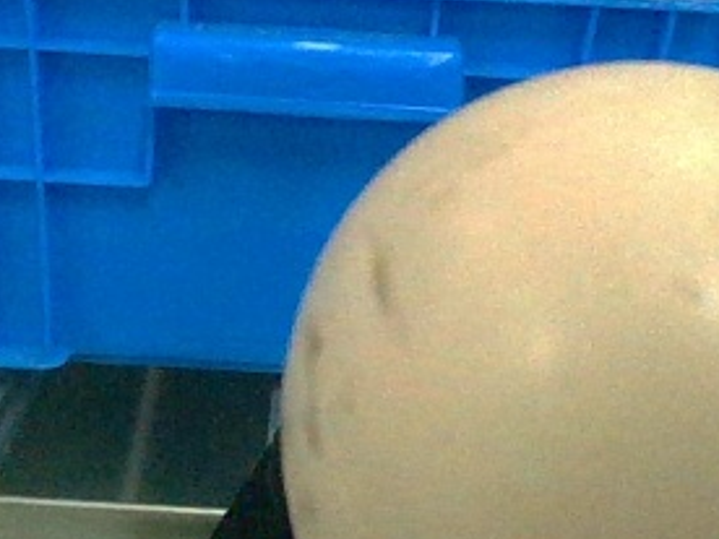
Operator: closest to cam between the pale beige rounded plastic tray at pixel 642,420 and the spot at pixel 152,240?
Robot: I'd say the pale beige rounded plastic tray at pixel 642,420.
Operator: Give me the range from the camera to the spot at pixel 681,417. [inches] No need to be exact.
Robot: Estimated at 3 inches.
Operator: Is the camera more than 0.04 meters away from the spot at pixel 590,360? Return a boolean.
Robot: true
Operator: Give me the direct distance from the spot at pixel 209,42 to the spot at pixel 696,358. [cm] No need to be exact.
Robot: About 28 centimeters, straight-line.
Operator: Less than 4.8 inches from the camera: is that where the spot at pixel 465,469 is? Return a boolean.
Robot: true
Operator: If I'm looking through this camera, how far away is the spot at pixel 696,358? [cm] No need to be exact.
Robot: The depth is 7 centimeters.
